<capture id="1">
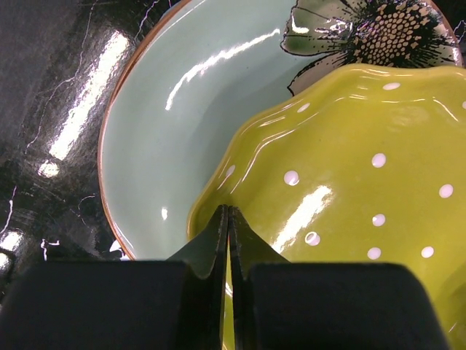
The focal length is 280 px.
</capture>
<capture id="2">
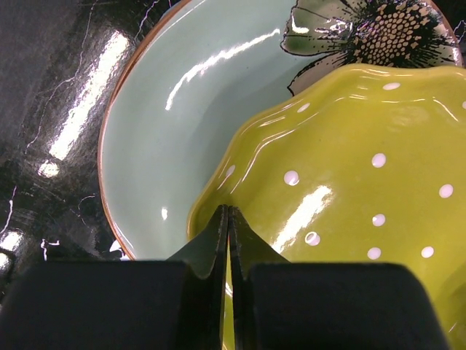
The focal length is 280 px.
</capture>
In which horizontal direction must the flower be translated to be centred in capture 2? Left
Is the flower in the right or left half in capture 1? Right
